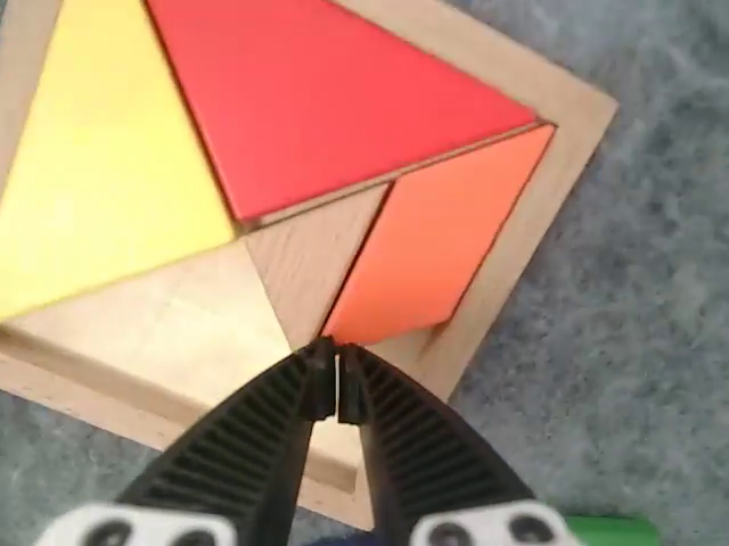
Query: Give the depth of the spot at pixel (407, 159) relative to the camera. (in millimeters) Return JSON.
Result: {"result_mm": 113}
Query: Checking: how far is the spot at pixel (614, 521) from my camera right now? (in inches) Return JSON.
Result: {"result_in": 5.8}
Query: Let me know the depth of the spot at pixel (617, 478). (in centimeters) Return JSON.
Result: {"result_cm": 14.8}
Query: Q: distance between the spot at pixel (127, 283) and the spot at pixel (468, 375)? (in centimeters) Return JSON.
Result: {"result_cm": 9.1}
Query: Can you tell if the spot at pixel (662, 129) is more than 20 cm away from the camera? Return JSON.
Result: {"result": false}
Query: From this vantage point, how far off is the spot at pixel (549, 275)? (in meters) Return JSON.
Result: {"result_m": 0.132}
